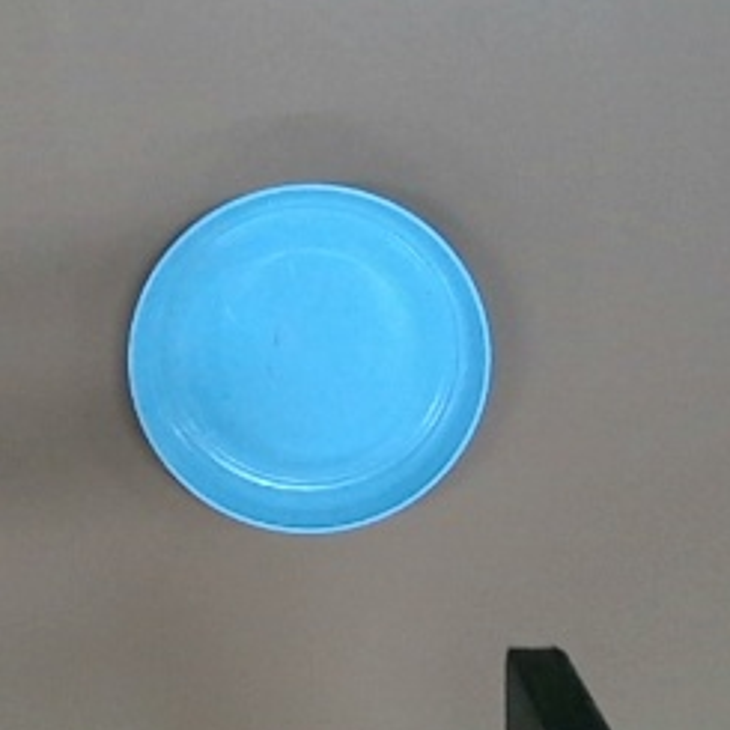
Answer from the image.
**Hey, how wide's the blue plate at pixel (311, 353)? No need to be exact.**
around 8 inches

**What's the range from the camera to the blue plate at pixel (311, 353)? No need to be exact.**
around 26 inches

